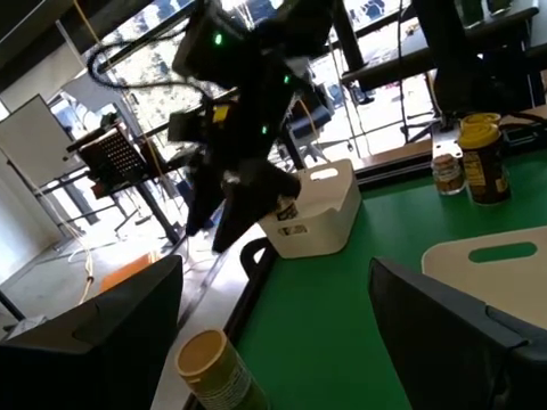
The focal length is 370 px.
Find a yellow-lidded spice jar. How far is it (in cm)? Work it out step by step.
Pixel: (480, 141)
Edges: (477, 124), (490, 203)
Apparent size = √((490 − 477)² + (203 − 124)²) = 80 px
Physical size ≈ 11.3 cm
Distance from the camera = focal length × physical size / apparent size = 370 × 11.3 / 80 = 52.3 cm
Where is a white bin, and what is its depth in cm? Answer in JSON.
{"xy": [310, 235], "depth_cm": 59.2}
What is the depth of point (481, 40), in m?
0.82
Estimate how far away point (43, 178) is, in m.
2.80
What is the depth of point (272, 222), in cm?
61.0
